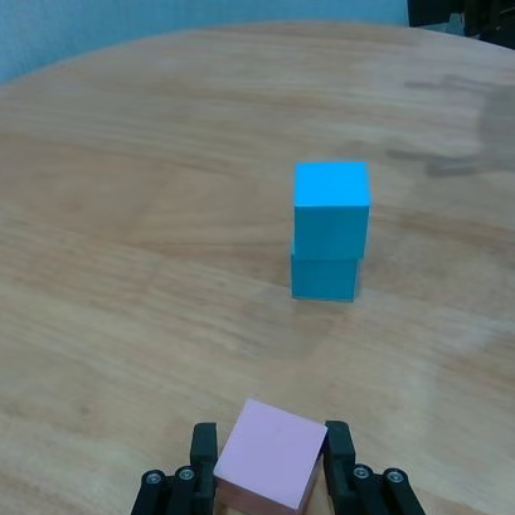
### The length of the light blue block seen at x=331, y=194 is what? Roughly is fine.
Best guess, 4 cm.

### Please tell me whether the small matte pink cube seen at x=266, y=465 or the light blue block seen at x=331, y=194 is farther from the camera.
The light blue block lies farther out.

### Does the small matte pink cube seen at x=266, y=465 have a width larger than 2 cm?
yes

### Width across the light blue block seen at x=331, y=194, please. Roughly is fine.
Approximately 3 cm.

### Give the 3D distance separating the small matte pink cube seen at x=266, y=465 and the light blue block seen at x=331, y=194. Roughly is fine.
About 11 cm, straight-line.

